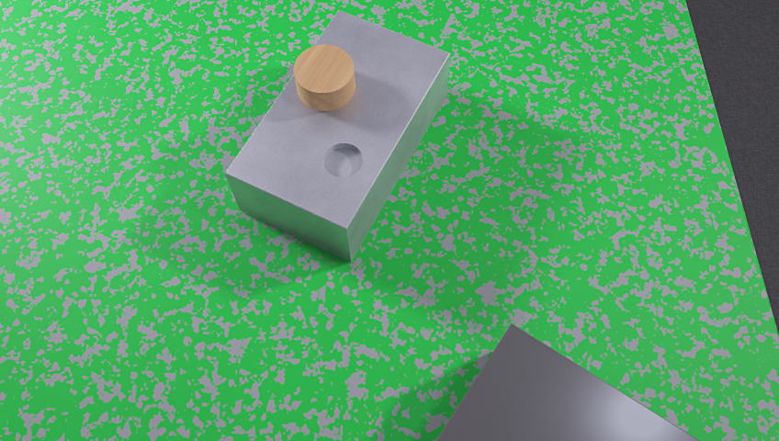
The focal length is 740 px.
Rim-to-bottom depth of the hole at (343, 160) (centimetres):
0.5 cm
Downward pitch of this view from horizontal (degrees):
64°
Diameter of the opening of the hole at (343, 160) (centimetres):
2.4 cm
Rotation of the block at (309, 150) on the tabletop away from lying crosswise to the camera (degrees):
63°
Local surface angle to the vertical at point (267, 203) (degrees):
0°
